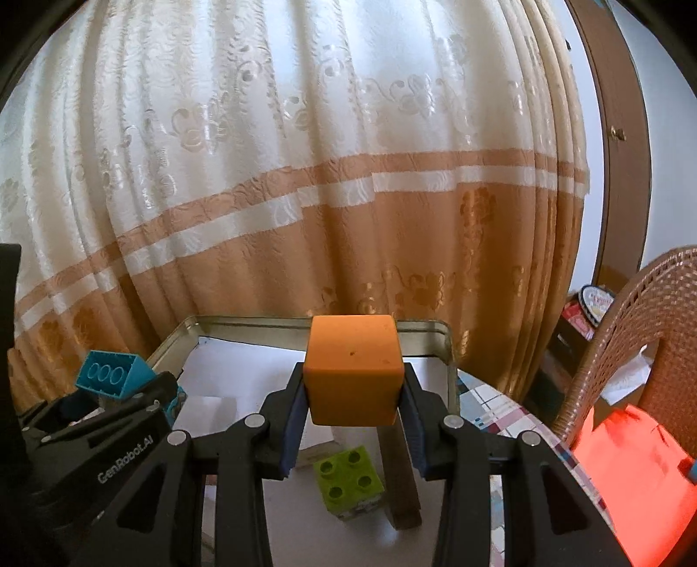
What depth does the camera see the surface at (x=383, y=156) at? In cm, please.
38.5 centimeters

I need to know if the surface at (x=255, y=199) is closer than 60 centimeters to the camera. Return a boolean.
true

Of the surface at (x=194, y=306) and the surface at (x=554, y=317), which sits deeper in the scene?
the surface at (x=554, y=317)

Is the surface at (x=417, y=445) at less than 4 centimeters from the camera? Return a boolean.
false

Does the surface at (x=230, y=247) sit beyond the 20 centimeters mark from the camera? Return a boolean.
true

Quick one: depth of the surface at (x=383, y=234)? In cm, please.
44.1 centimeters

